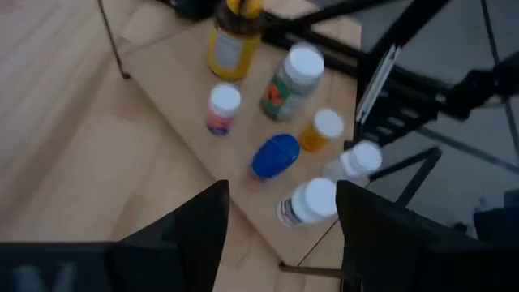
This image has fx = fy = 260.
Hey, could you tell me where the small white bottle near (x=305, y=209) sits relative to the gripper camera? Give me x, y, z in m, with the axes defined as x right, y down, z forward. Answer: 0.051, 0.071, 0.306
